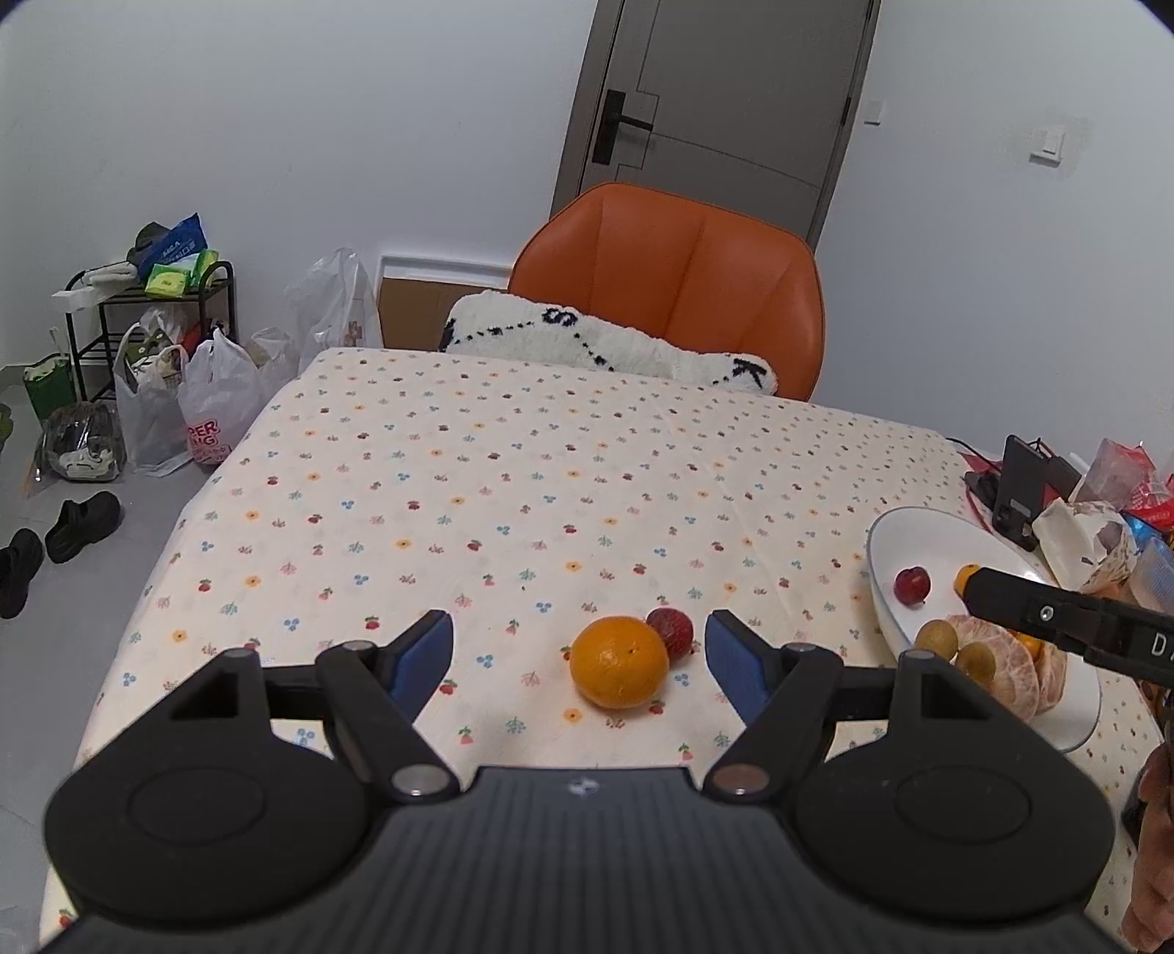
**To get the plate near (939, 541) to the horizontal middle of the wrist-camera image, which way does it need to be moved sideways?**
left

**Would the gripper, opening to 2 cm, be too small for the yellow-brown round fruit near (617, 657)? Reply YES or NO.**
YES

**Relative to the rack near (210, 279), is the small red fruit near (674, 627) on the left or the right in the image?**
right

**To reach the small red fruit near (674, 627), which is stationary, would the rack near (210, 279) move closer to the camera or farther from the camera?**
closer

**If the yellow-brown round fruit near (617, 657) stays put, which way does the plate near (939, 541) go to reach it, right or left?**
left

**quick depth q: does the yellow-brown round fruit near (617, 657) need to go farther from the cam or closer to the cam to get to the plate near (939, 541)?**
farther

